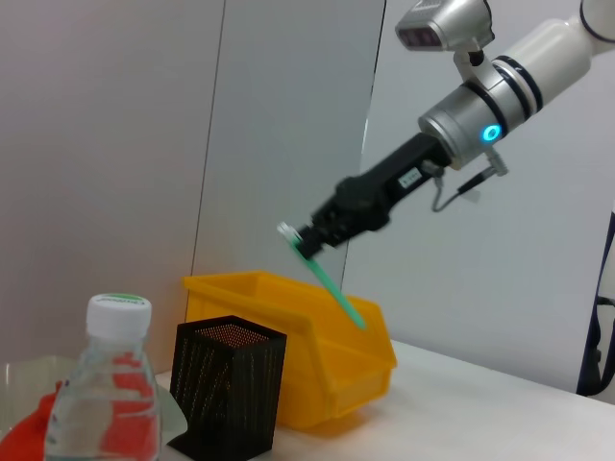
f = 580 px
**Of the bottle at (106, 394) and the pen holder at (229, 384), which has the smaller depth?**
bottle

**Out of the spot at pixel (352, 369) and the spot at pixel (61, 341), which is closer in?**
spot at pixel (61, 341)

**Need the closer of the spot at pixel (274, 285) and the spot at pixel (373, 77) to the camera.**
spot at pixel (274, 285)

**Could you work out the distance between the bottle at (106, 394) and the spot at pixel (296, 93), in meters? A rough figure will do. Just the number.**
0.60

